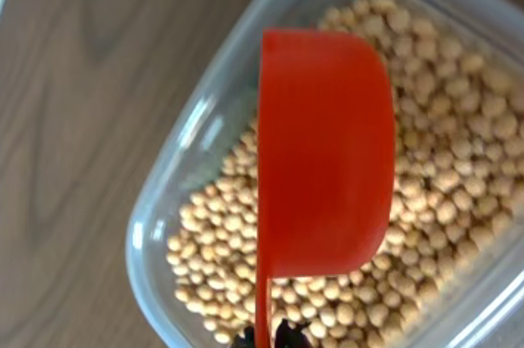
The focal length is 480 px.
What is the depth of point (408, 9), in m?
0.151
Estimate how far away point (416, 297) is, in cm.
17.2
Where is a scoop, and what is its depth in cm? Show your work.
Pixel: (326, 103)
Endpoints: (258, 202), (390, 204)
Size in the image = sqrt((390 - 258)^2 + (204 - 202)^2) = 132 px
True size: about 2.9 cm
Distance = focal length * true size / size in the image = 480 * 2.9 / 132 = 10.5 cm
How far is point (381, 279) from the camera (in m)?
0.182
